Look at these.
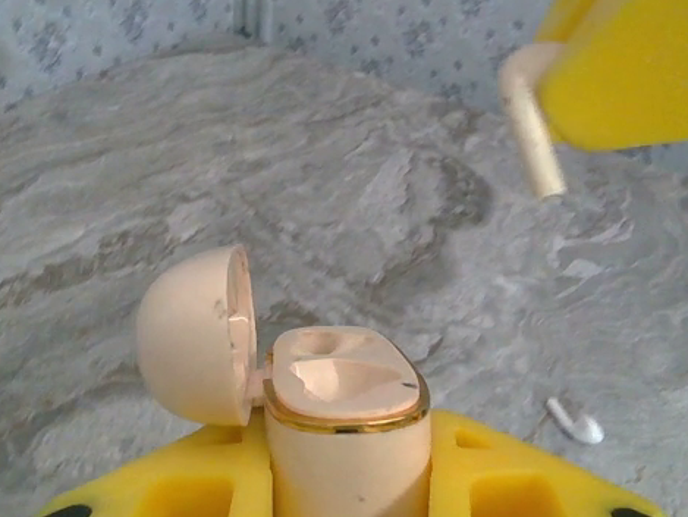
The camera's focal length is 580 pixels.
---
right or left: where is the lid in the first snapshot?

left

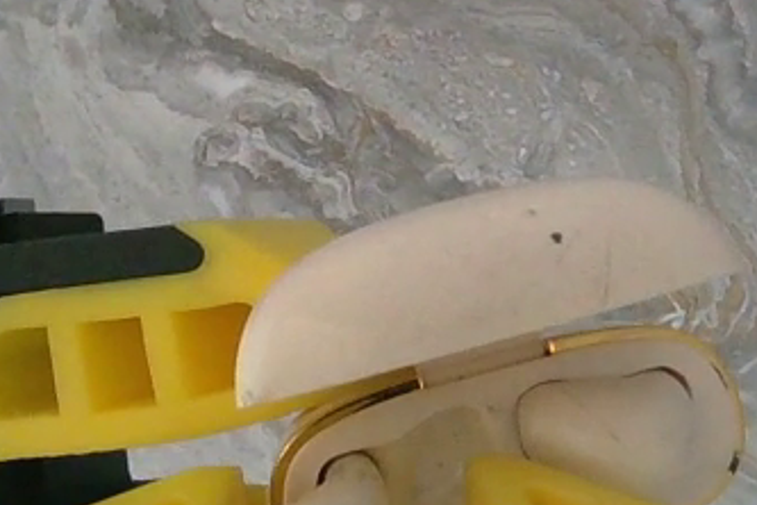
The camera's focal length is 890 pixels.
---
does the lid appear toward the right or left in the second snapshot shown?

right

